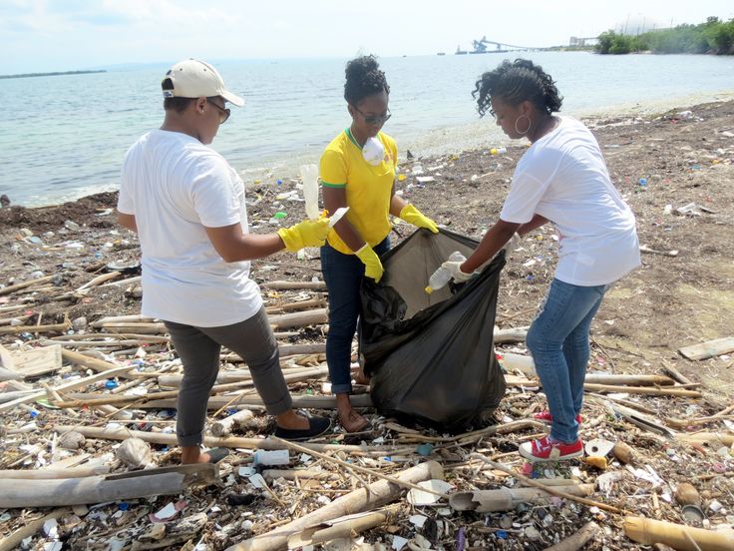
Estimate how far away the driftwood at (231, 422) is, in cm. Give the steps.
Edges: (211, 433), (253, 412)
True size ~ 25.6 cm
Size in the image = sqrt((253 - 211)**2 + (433 - 412)**2) = 47 px
Focal length ~ 490 px
Depth = focal length * true size / size in the image = 490 * 25.6 / 47 = 266.9 cm
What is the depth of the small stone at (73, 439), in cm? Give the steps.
Edges: (58, 440), (85, 440)
True size ~ 14.0 cm
Size in the image = 85 - 58 = 27 px
Depth = focal length * true size / size in the image = 490 * 14.0 / 27 = 254.1 cm
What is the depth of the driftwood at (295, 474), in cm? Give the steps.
Edges: (262, 474), (337, 475)
True size ~ 35.4 cm
Size in the image = sqrt((337 - 262)**2 + (475 - 474)**2) = 75 px
Depth = focal length * true size / size in the image = 490 * 35.4 / 75 = 231.3 cm
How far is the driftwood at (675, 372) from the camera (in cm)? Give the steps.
Edges: (661, 361), (689, 385)
True size ~ 22.9 cm
Size in the image = sqrt((689 - 661)**2 + (385 - 361)**2) = 37 px
Depth = focal length * true size / size in the image = 490 * 22.9 / 37 = 303.3 cm
